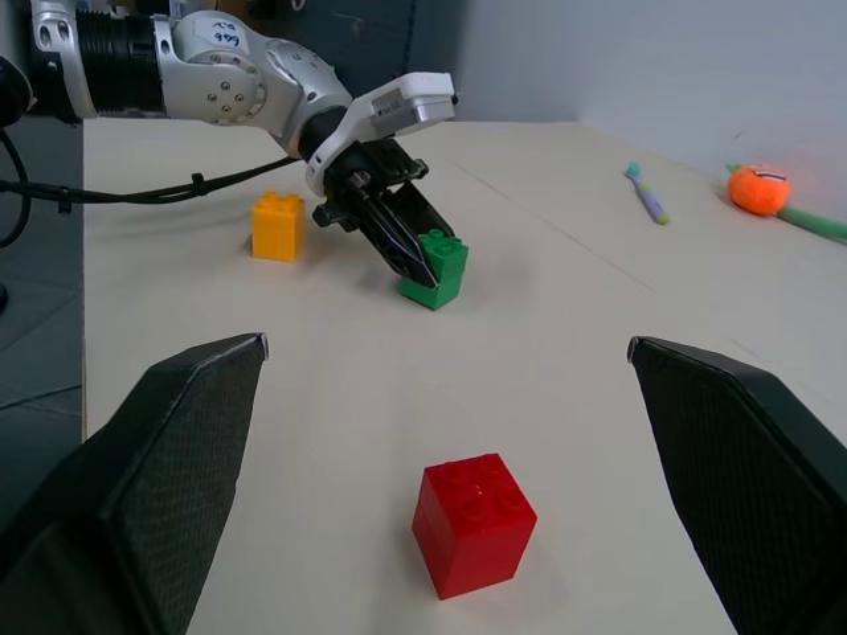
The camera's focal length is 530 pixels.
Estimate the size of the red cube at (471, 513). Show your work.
True size ≈ 4.7 cm
Edges: (454, 461), (495, 584)
Size in the image = √((495 - 454)² + (584 - 461)²) = 130 px
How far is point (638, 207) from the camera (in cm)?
58.8
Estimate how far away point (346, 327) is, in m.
0.312
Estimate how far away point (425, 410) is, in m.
0.262
